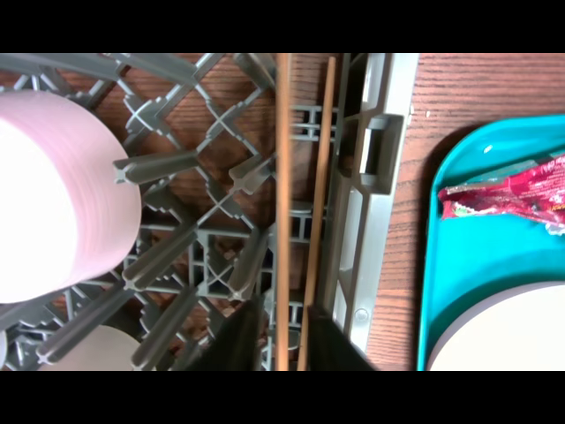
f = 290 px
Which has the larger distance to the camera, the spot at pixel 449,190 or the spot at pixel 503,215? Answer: The spot at pixel 503,215, it's more distant.
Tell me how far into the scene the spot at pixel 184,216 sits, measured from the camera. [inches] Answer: The spot at pixel 184,216 sits about 8.3 inches away.
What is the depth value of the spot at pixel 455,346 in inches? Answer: It's roughly 8.7 inches from the lens.
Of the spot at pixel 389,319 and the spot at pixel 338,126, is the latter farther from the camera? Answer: no
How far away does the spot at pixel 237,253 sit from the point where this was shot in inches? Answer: That's 8.4 inches.
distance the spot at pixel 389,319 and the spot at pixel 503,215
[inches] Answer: Around 4.6 inches.
